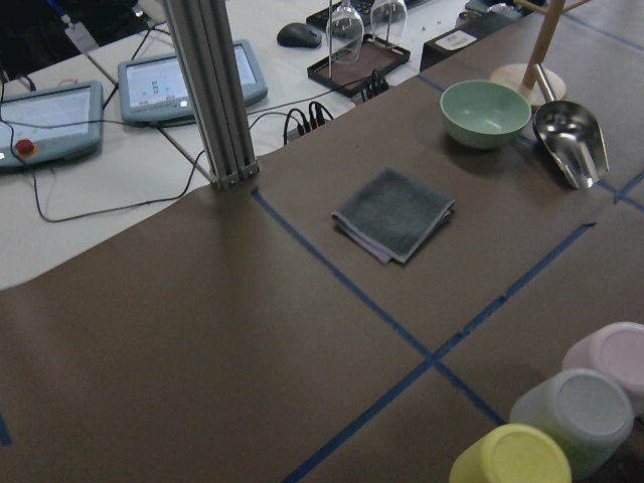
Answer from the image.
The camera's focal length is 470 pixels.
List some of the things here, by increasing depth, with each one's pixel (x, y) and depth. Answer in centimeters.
- yellow cup: [510, 453], 31.1 cm
- pink cup: [616, 350], 38.4 cm
- gray cloth: [393, 213], 63.6 cm
- metal scoop: [570, 132], 71.2 cm
- green bowl: [477, 114], 75.2 cm
- teach pendant tablet: [37, 128], 92.0 cm
- wine glass: [345, 27], 96.9 cm
- teach pendant tablet: [153, 90], 98.7 cm
- brown tray: [347, 78], 100.7 cm
- wine glass: [388, 18], 103.3 cm
- black computer mouse: [302, 35], 111.4 cm

